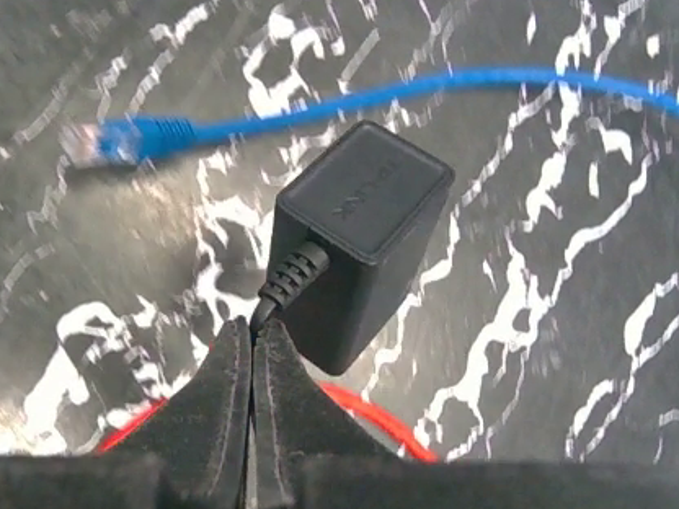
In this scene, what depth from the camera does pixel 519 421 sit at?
297 mm

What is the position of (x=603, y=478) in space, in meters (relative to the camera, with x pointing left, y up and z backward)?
(-0.012, -0.011, -0.035)

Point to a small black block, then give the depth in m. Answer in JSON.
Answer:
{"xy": [364, 237], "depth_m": 0.148}

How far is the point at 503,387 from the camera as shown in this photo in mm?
295

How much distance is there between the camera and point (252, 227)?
266mm

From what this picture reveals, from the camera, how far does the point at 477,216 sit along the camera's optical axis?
0.295 meters

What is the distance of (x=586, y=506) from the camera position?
34 millimetres

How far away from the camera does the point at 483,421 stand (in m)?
0.292

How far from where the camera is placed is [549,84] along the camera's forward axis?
306mm

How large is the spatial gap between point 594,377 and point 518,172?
0.092m

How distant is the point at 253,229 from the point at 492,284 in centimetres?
10.0

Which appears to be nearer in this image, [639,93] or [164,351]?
[164,351]

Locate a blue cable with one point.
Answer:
[614,87]

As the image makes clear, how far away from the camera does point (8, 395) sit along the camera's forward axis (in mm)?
237

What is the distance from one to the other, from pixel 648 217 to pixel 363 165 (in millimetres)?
207

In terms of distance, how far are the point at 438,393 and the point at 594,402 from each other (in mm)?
71

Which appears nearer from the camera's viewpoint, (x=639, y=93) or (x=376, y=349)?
(x=376, y=349)

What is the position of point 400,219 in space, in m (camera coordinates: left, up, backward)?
(-0.012, 0.007, -0.151)

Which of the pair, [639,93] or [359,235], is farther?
[639,93]

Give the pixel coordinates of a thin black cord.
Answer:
(275, 294)
